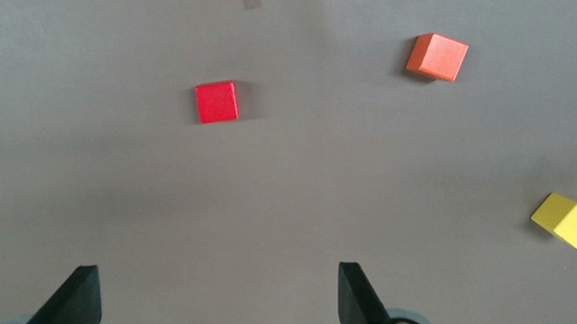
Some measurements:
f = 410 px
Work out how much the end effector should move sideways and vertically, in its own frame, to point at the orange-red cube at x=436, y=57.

right by 25.0 cm / up by 10.9 cm

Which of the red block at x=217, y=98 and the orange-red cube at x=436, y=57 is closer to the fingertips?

the red block

